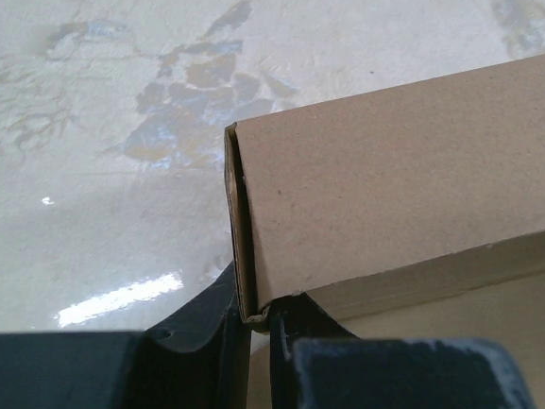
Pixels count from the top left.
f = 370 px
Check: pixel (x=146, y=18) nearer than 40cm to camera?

yes

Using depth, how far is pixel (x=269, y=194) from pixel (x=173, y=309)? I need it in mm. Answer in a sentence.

The distance separating pixel (x=269, y=194) and pixel (x=173, y=309) is roughly 103mm.

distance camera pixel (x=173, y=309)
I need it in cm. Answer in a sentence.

Pixel (x=173, y=309) appears at a camera distance of 17cm.

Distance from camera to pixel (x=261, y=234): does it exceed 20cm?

no

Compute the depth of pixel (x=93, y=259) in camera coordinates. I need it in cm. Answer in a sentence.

Pixel (x=93, y=259) lies at roughly 18cm from the camera.

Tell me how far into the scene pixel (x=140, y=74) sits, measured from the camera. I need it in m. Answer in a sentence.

Pixel (x=140, y=74) appears at a camera distance of 0.21m.

